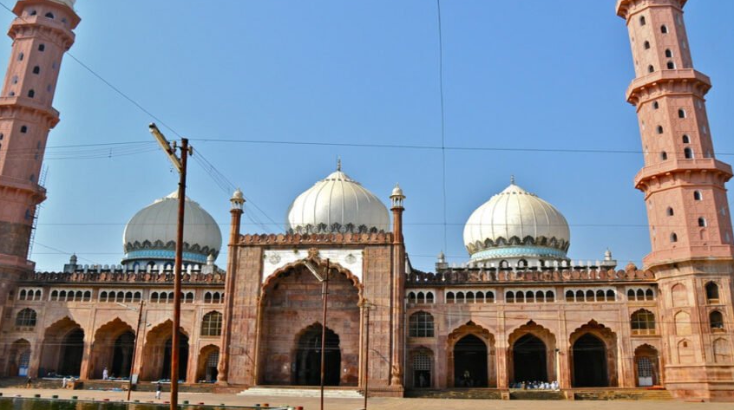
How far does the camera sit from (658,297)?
35.1 meters

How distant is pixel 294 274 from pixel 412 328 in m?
7.86

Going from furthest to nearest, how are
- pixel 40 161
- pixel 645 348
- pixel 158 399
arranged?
pixel 40 161 → pixel 645 348 → pixel 158 399

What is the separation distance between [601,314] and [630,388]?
166 inches

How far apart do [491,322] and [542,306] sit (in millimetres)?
3006

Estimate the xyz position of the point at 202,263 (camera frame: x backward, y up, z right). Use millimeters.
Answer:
(-48230, -4381, -12209)

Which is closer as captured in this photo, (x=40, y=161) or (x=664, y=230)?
(x=664, y=230)

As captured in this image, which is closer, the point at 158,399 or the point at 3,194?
the point at 158,399

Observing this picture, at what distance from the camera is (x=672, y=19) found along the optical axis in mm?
36621

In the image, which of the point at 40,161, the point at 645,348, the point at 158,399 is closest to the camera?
the point at 158,399

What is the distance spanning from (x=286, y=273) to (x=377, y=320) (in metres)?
6.64

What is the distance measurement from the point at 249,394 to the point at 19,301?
16.9 m

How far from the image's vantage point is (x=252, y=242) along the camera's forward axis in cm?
3861

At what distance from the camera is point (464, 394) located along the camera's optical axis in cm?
3439

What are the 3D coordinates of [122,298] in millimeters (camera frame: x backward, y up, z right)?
(-40172, -5787, -15084)

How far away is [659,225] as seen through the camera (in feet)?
113

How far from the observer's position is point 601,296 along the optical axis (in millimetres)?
36139

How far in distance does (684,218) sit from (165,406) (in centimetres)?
2636

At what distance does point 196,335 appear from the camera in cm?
3881

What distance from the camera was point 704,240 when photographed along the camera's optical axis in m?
32.8

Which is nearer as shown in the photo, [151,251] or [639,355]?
[639,355]

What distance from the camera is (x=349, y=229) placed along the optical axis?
136ft

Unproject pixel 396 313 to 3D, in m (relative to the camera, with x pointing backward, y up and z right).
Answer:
(-35.98, -6.01, 1.61)
